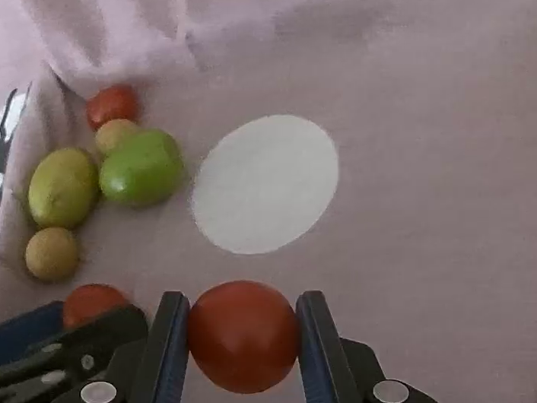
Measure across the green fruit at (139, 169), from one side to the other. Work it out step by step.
True size ≈ 3.1 cm
Edge pixels: (128, 138), (152, 203)
Size in pixels = √((152 − 128)² + (203 − 138)²) = 69 px
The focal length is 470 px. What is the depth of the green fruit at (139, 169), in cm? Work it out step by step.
Depth = focal length × true size ÷ size in pixels = 470 × 3.1 ÷ 69 = 21.1 cm
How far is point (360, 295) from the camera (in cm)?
16.4
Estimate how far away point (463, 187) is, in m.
0.169
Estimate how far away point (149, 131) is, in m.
0.211
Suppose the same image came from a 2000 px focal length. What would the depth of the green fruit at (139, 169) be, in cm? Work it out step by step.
Depth = focal length × true size ÷ size in pixels = 2000 × 3.1 ÷ 69 = 89.9 cm
